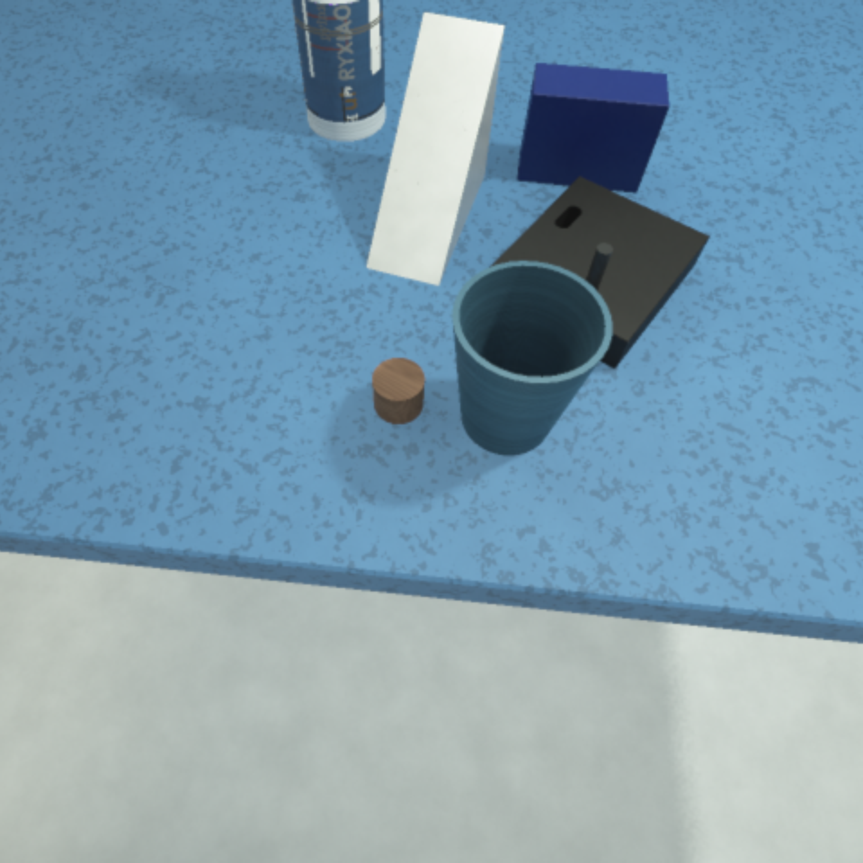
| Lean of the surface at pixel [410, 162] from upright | 48 deg |
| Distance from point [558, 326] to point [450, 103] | 166 millimeters |
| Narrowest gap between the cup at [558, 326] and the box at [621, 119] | 164 millimeters |
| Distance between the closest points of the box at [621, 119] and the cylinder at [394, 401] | 191 millimeters |
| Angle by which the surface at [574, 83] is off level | 0 deg |
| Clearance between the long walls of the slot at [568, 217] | 10 millimeters |
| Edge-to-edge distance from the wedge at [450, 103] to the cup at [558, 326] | 78 millimeters |
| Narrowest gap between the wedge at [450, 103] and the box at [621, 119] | 23 millimeters |
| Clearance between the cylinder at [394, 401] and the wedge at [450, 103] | 78 millimeters |
